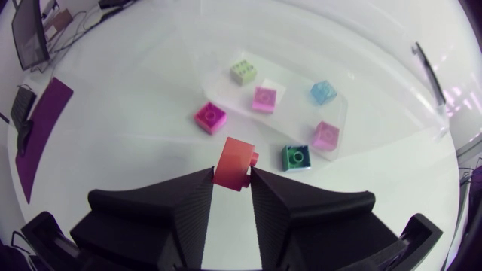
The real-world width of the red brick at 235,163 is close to 0.020 m.
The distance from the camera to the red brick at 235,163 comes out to 0.111 m.
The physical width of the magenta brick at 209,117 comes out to 0.037 m.
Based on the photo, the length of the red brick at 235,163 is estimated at 0.033 m.
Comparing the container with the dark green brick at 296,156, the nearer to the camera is the dark green brick.
